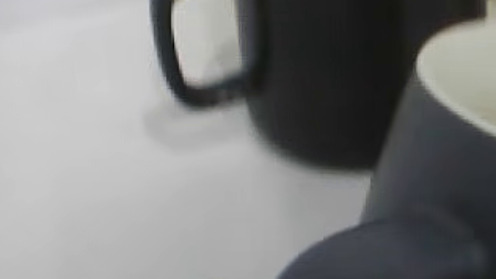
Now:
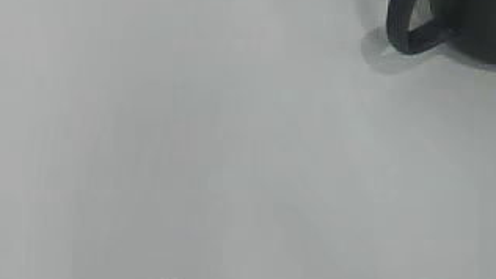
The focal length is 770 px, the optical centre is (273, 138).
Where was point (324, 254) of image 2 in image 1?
out of view
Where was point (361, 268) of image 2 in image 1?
out of view
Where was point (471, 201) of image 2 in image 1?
out of view
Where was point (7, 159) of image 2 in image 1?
out of view
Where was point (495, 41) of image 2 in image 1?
out of view
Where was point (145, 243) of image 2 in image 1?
out of view
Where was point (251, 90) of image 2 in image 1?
out of view
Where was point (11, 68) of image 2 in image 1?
out of view
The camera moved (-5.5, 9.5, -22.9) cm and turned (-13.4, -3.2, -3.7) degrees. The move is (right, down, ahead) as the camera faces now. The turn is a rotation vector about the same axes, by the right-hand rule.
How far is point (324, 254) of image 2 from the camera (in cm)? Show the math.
In image 1: out of view, so can't triangulate
Depth by eye ≈ 33.2 cm
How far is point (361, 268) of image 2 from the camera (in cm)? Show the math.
In image 1: out of view, so can't triangulate
Depth by eye ≈ 32.5 cm
